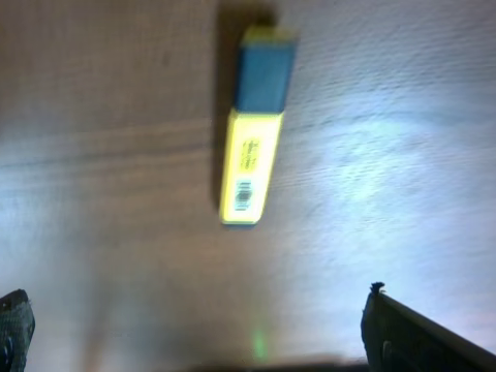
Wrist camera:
Input: What's the depth of the yellow highlighter in this frame, in centimeters?
Output: The camera is 13.7 cm from the yellow highlighter.
Input: What does the yellow highlighter measure across, in centimeters?
Output: Maybe 2.5 cm.
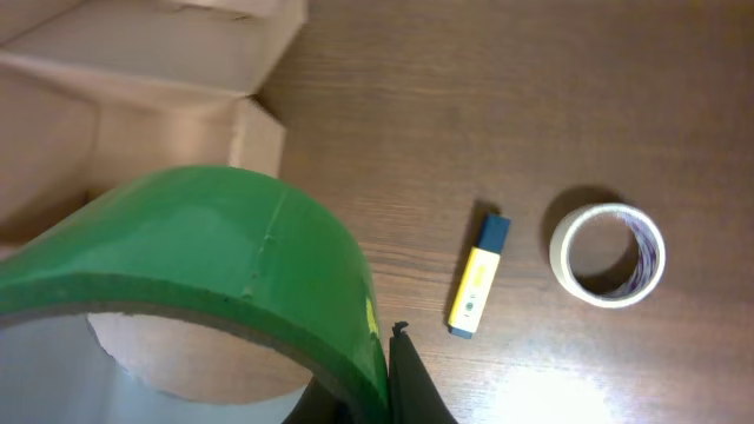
Input: What's the depth of the yellow highlighter in this frame, in centimeters?
Output: The camera is 34.5 cm from the yellow highlighter.
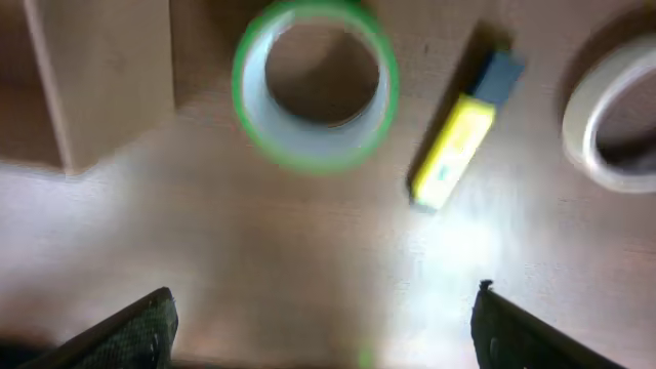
Input: What's the depth of the roll at <313, 149> in this frame, in centimeters?
Output: The camera is 21.7 cm from the roll at <313, 149>.
